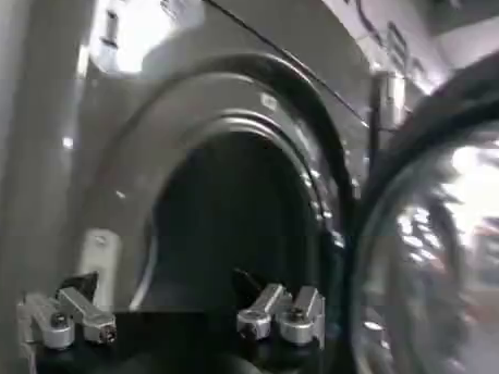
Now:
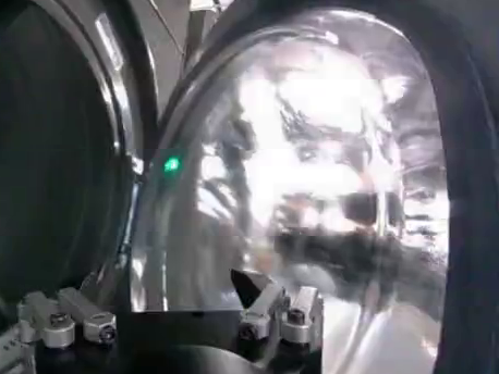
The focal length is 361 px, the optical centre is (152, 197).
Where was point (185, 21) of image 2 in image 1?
[365, 95]
